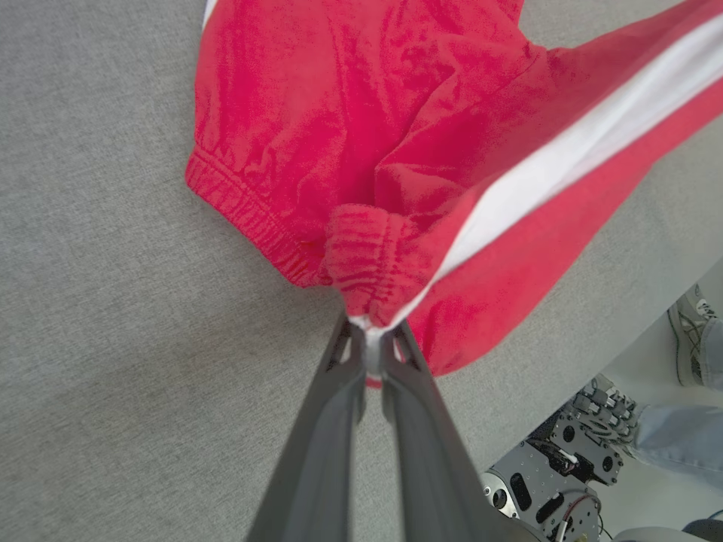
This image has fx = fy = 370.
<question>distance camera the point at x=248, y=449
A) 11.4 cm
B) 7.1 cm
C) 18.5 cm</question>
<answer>C)</answer>
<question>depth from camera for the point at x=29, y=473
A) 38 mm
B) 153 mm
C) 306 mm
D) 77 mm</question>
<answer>B)</answer>
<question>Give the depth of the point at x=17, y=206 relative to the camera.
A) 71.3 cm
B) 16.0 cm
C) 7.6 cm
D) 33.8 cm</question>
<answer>B)</answer>
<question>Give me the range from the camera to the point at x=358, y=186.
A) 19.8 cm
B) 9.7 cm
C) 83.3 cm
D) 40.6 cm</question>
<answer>A)</answer>
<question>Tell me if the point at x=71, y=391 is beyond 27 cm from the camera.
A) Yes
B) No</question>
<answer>B)</answer>
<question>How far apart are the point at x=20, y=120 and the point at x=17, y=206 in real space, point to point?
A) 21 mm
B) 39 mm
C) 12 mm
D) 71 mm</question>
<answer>B)</answer>
